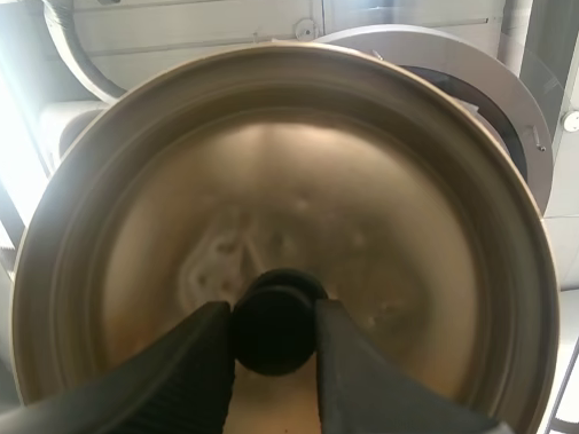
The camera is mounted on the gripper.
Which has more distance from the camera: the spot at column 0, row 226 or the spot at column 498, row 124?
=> spot at column 0, row 226
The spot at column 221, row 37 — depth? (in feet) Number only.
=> 6.4
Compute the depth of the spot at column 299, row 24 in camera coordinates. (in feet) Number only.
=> 6.2
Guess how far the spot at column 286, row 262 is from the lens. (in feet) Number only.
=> 0.5
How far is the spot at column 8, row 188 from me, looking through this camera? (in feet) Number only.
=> 4.1
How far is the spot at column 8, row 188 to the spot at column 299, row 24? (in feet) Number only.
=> 4.2
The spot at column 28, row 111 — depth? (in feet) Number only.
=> 4.0
